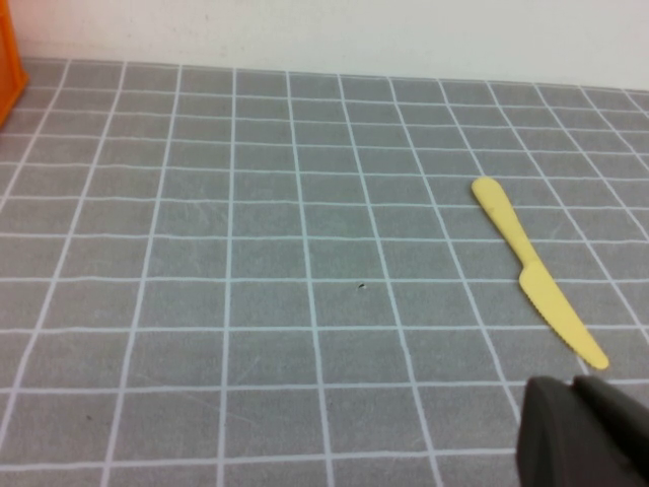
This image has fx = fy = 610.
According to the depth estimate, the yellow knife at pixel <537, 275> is 42.0 cm from the camera.
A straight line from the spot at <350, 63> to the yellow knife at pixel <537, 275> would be 31.0 cm long.
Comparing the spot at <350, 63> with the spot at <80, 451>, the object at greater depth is the spot at <350, 63>.
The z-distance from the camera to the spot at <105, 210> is 42.4 cm.
